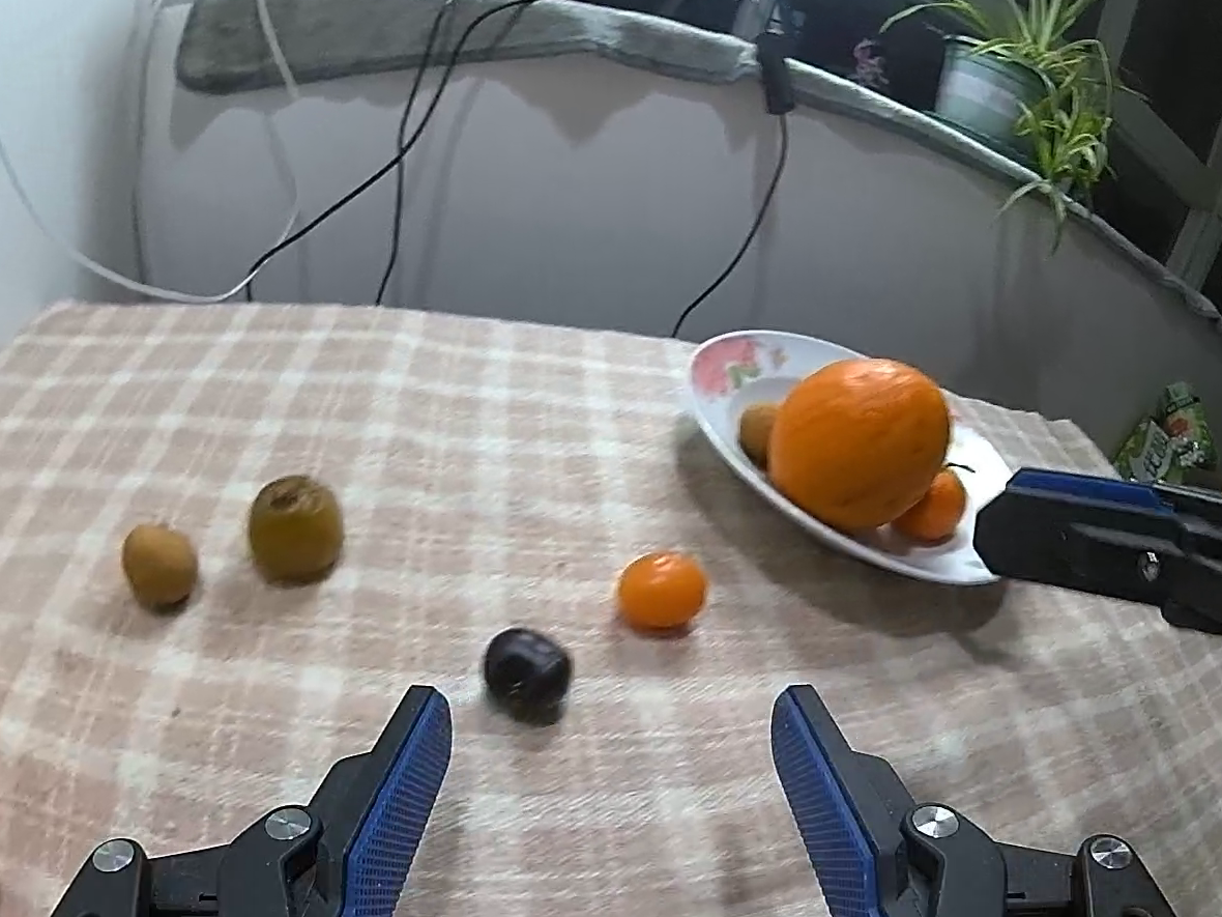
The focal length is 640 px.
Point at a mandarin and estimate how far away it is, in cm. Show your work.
Position in the image: (661, 589)
Endpoints: (616, 589), (706, 597)
Apparent size = √((706 - 616)² + (597 - 589)²) = 90 px
Physical size ≈ 3.0 cm
Depth = focal length × physical size / apparent size = 640 × 3.0 / 90 = 21.3 cm
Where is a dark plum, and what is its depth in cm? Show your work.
Position in the image: (529, 671)
Endpoints: (482, 660), (568, 690)
Apparent size = √((568 - 482)² + (690 - 660)²) = 91 px
Physical size ≈ 2.5 cm
Depth = focal length × physical size / apparent size = 640 × 2.5 / 91 = 17.6 cm
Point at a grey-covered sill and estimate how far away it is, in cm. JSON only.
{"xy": [521, 31], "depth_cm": 34.0}
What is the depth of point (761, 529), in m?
0.258
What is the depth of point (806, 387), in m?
0.227
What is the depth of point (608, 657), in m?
0.196
